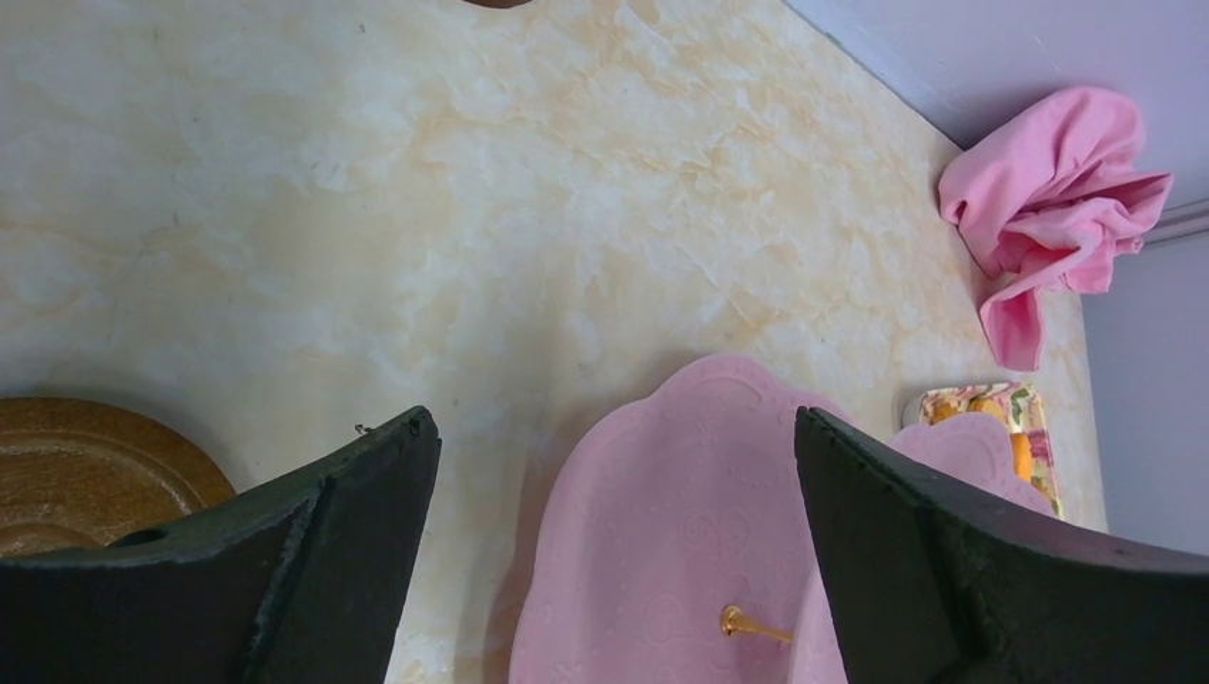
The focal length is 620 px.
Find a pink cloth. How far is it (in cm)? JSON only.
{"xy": [1060, 235], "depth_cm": 48.2}
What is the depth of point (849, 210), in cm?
44.5
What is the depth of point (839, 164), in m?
0.448
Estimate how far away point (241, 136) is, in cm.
22.2
